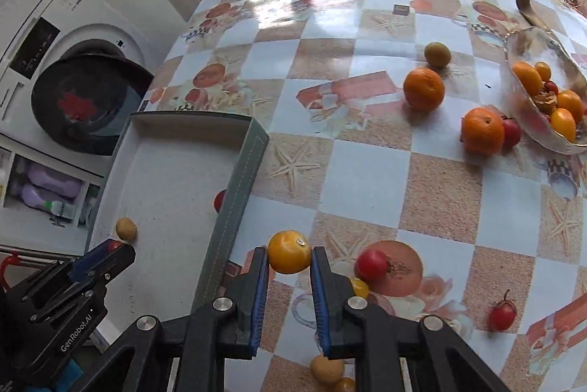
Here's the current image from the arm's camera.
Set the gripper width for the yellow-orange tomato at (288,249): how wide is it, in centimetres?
Roughly 2.0 cm

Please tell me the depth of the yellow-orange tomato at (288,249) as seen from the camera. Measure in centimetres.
Roughly 11.2 cm

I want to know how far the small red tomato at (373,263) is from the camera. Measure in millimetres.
Roughly 161 mm

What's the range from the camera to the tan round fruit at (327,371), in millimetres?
Roughly 147 mm

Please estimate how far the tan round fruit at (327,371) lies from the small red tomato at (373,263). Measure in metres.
Roughly 0.086 m

